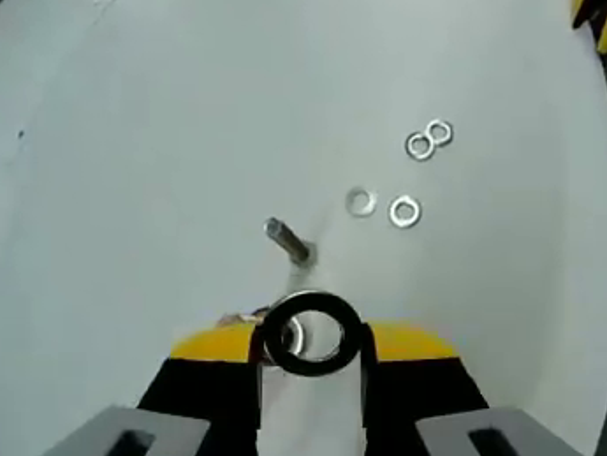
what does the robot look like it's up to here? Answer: it seems to be moving a ring held in its gripper, probably to put it over the metal peg.
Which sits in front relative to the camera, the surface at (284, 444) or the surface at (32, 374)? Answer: The surface at (284, 444).
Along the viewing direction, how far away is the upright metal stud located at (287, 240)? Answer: About 18.3 centimeters.
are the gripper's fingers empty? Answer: no, they're holding a round ring.
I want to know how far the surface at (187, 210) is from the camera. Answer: About 25.9 centimeters.
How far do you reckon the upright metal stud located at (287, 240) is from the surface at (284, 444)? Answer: About 12.8 centimeters.
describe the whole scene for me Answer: a gripper with black and yellow fingers is holding a dark ring over a plain pale surface. a metal peg sticks up just beyond it, and a few small silver rings lie off to the right. there's also a bit of something black and yellow in the top right corner.
